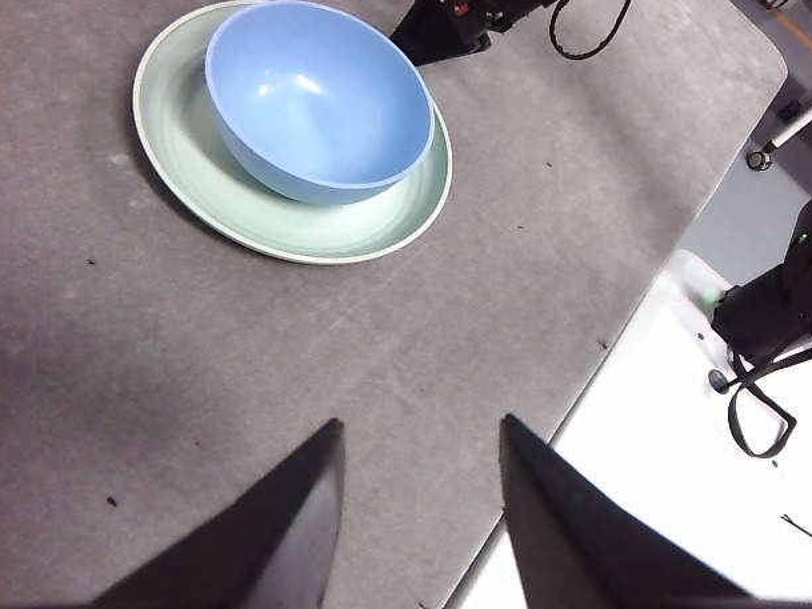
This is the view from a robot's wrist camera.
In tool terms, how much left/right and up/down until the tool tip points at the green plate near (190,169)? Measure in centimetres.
left by 13.8, up by 1.3
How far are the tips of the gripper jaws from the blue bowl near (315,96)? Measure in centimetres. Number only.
35.0
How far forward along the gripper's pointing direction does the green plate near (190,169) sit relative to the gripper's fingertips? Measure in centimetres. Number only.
25.1
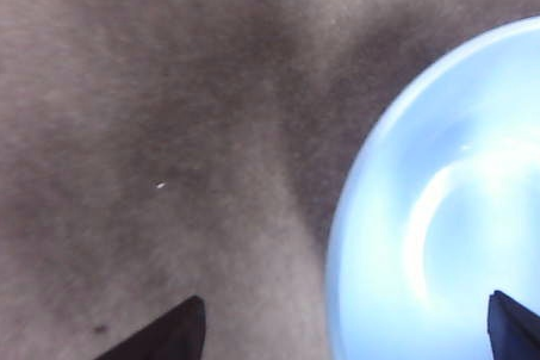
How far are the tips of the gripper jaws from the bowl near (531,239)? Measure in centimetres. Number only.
8.8
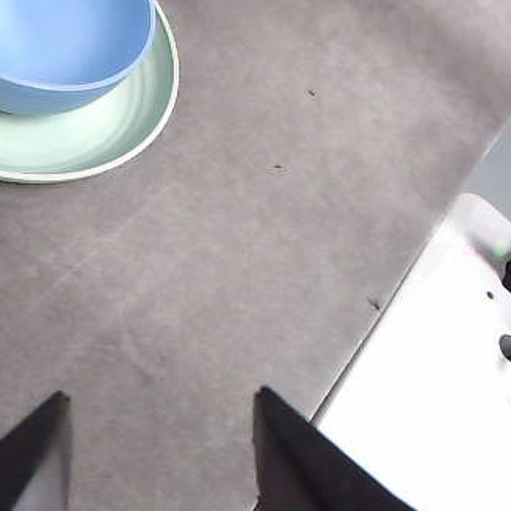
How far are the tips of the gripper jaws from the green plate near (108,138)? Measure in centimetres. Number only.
29.7
